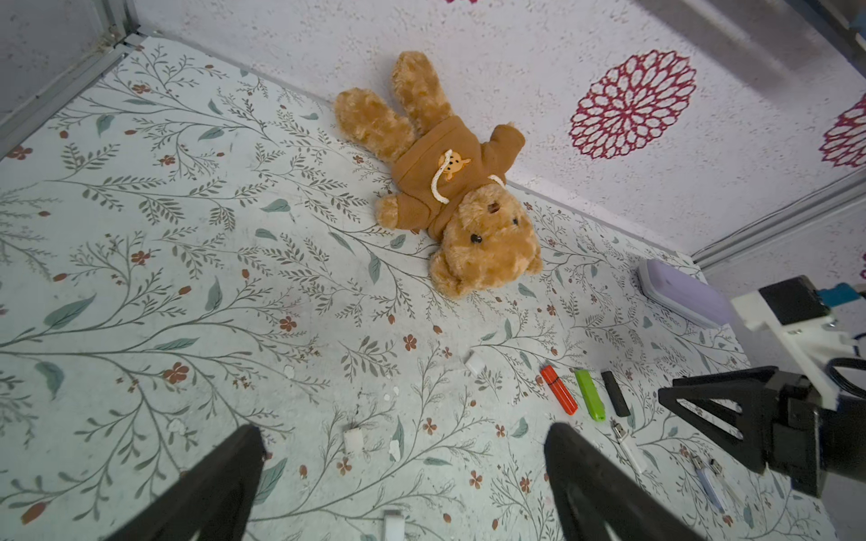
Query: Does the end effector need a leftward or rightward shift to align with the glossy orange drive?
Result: right
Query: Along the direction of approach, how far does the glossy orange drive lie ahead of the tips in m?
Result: 0.216m
